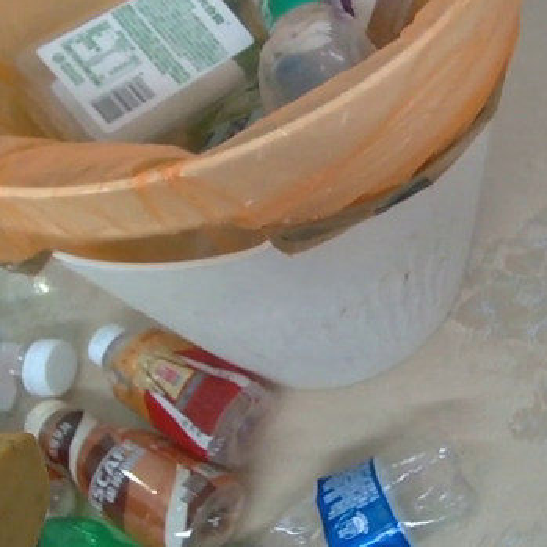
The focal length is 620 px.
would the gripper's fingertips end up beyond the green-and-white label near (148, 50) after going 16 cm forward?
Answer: No.
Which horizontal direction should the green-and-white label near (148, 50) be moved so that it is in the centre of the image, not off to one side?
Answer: Right.
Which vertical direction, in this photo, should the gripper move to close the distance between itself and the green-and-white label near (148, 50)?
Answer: Up.
